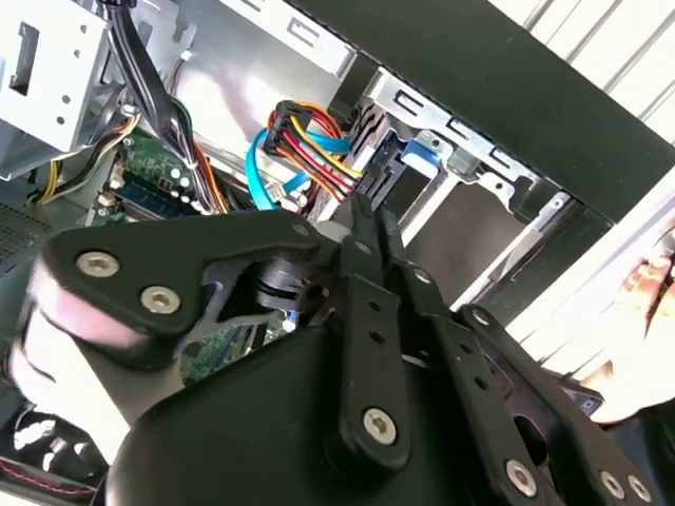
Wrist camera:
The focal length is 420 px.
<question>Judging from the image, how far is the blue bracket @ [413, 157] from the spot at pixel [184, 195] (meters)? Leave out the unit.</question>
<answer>0.225</answer>
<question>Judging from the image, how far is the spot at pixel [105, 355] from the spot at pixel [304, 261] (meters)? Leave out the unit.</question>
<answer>0.053</answer>
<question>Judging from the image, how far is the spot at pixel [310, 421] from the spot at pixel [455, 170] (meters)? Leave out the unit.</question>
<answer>0.146</answer>
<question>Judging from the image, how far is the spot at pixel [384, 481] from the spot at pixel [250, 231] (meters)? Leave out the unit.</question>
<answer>0.062</answer>
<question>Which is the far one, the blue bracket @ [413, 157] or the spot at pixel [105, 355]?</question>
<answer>blue bracket @ [413, 157]</answer>
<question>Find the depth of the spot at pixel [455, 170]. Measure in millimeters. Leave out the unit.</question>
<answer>186</answer>
